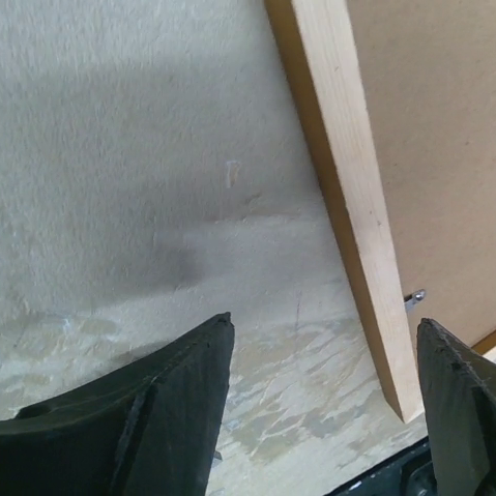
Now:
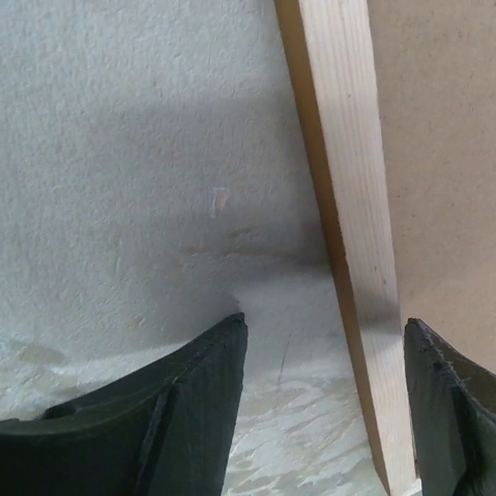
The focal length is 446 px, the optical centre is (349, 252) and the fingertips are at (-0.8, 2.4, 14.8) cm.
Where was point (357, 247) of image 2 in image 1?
[354, 196]
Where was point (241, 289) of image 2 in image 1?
[257, 248]
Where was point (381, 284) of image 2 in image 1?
[376, 225]
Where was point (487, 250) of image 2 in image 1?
[458, 189]
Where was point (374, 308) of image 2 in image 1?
[372, 246]
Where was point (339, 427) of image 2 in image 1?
[350, 363]
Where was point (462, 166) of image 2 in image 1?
[429, 118]
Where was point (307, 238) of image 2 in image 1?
[308, 196]
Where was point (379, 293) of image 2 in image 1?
[375, 233]
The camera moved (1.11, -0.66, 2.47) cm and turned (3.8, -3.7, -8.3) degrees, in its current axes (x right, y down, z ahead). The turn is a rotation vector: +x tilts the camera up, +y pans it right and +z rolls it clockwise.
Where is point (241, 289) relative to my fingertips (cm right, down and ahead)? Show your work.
In image 1: (257, 248)
Lens distortion: small
Without the rotation = (257, 248) rotated by (-3.8, 3.7, 8.3) degrees = (286, 266)
Parallax in x = 286 - 241 = 45 px
Pixels from centre = 286 - 349 = -63 px
Depth = (focal length × move right - pixels from centre × move ahead) / parallax = (446 × 1.11 - (-63) × 2.47) / 45 = (495.06 - (-155.61)) / 45 = 650.67 / 45 = 14.5 cm
Right of the camera = (x - centre x) × depth / focal length = (241 - 349) × 14.5 / 446 = -3.5 cm
Down from the camera = (y - centre y) × depth / focal length = (289 - 252) × 14.5 / 446 = 1.2 cm
From the fingertips = (right, down, depth) - fingertips = (-3.5, 1.2, 14.5) - (-0.8, 2.4, 14.8) = (-2.7, -1.2, -0.3) cm
Between the fingers? maybe
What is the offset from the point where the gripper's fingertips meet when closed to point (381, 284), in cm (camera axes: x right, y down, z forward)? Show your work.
In image 1: (376, 225)
Lens distortion: small
Without the rotation = (376, 225) rotated by (-3.8, 3.7, 8.3) degrees = (406, 261)
Parallax in x = 406 - 381 = 25 px
Pixels from centre = 406 - 349 = 57 px
Depth = (focal length × move right - pixels from centre × move ahead) / parallax = (446 × 1.11 - 57 × 2.47) / 25 = (495.06 - 140.79) / 25 = 354.27 / 25 = 14.2 cm
Right of the camera = (x - centre x) × depth / focal length = (381 - 349) × 14.2 / 446 = 1.0 cm
Down from the camera = (y - centre y) × depth / focal length = (284 - 252) × 14.2 / 446 = 1.0 cm
From the fingertips = (right, down, depth) - fingertips = (1.0, 1.0, 14.2) - (-0.8, 2.4, 14.8) = (1.8, -1.4, -0.6) cm
Between the fingers? maybe
